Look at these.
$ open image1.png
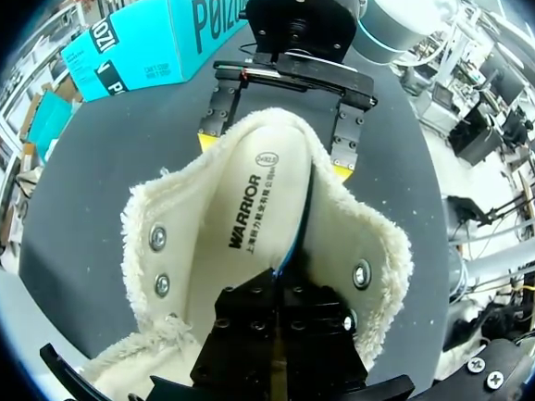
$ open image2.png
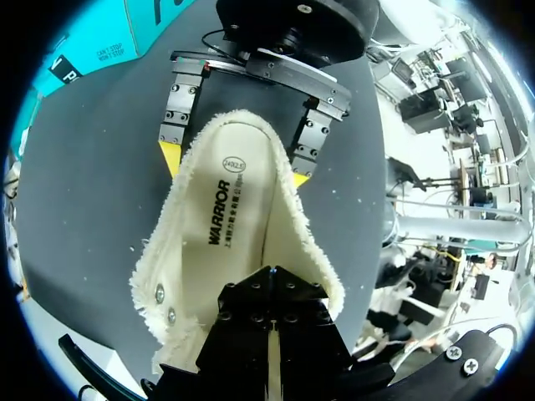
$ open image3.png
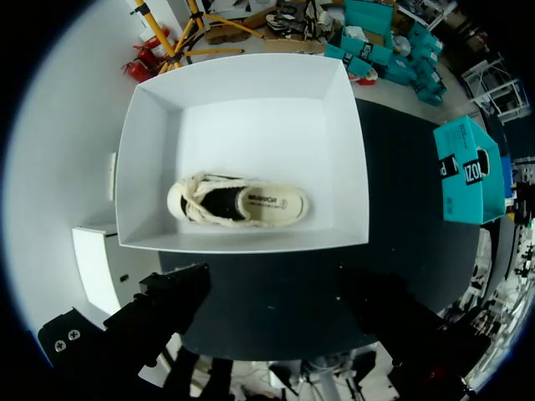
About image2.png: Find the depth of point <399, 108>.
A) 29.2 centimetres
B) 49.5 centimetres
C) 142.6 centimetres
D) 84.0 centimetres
C) 142.6 centimetres
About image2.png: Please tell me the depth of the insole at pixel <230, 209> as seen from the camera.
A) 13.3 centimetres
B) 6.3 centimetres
A) 13.3 centimetres
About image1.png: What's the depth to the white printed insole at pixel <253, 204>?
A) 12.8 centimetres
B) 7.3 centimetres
A) 12.8 centimetres
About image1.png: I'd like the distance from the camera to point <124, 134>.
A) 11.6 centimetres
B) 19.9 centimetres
B) 19.9 centimetres
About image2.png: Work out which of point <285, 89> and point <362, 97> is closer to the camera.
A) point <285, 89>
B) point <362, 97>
A) point <285, 89>
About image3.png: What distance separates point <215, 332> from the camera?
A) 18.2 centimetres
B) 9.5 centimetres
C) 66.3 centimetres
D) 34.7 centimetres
D) 34.7 centimetres
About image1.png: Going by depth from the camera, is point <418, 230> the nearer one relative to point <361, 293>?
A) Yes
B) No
B) No
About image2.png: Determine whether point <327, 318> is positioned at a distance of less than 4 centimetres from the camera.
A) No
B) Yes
A) No
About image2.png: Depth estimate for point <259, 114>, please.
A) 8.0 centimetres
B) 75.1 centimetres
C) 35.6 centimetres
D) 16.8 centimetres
D) 16.8 centimetres
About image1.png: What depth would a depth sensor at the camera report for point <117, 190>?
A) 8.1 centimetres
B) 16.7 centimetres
B) 16.7 centimetres
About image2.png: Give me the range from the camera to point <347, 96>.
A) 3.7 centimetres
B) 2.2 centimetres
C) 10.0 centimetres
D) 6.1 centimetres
C) 10.0 centimetres
